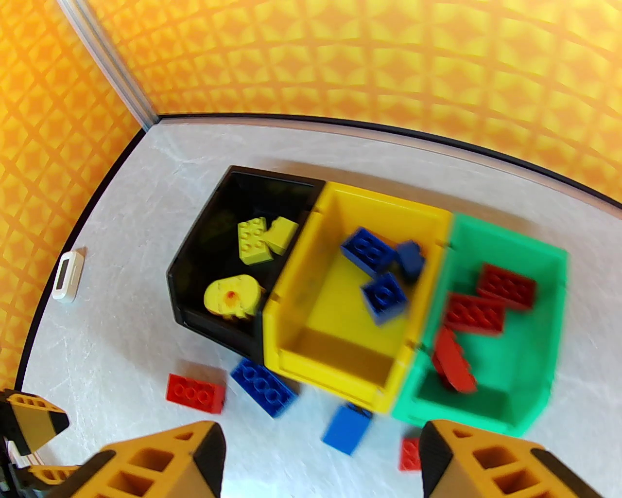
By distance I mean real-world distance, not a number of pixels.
1. Tell me how far it is between pixel (284, 69) and pixel (320, 241).
289 mm
2. How far from the camera would you say pixel (153, 26) is?
376 mm
3. Pixel (499, 328) and pixel (284, 69): which is further from the camera?
pixel (284, 69)
4. Between pixel (320, 241) and pixel (115, 190), what's closest to the camera?
pixel (320, 241)
5. how far away is pixel (43, 306) from the camera in this shot
475 mm
6. What's the distance between pixel (499, 328) and pixel (69, 220)?
742 mm
7. Depth estimate for pixel (69, 220), please.
521 mm
8. How long would a straight line from pixel (153, 26) to pixel (115, 190) be?
321 mm
